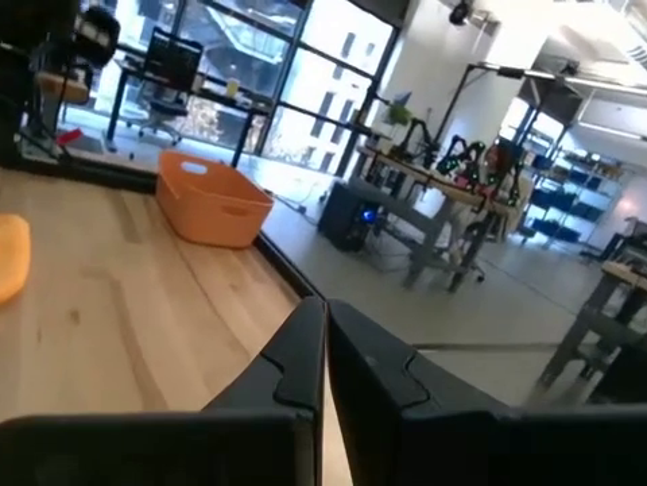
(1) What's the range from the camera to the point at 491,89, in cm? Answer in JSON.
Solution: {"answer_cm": 499.5}
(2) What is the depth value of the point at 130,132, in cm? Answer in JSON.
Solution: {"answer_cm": 455.2}
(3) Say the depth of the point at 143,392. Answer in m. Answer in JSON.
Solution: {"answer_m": 0.322}
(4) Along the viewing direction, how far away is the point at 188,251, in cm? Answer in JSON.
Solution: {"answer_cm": 58.1}
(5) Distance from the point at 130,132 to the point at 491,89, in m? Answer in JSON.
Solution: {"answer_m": 3.986}
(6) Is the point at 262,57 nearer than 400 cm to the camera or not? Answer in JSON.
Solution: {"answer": false}
